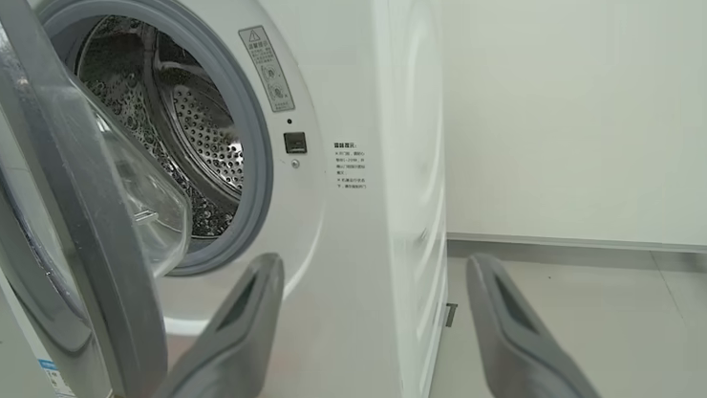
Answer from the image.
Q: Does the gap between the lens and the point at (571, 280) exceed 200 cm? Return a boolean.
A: false
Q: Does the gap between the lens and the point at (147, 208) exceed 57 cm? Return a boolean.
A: false
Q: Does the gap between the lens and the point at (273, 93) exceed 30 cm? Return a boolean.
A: true
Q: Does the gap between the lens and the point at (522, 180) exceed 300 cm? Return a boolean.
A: false
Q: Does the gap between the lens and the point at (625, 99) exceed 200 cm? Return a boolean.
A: false
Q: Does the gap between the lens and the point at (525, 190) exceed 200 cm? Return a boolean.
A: false
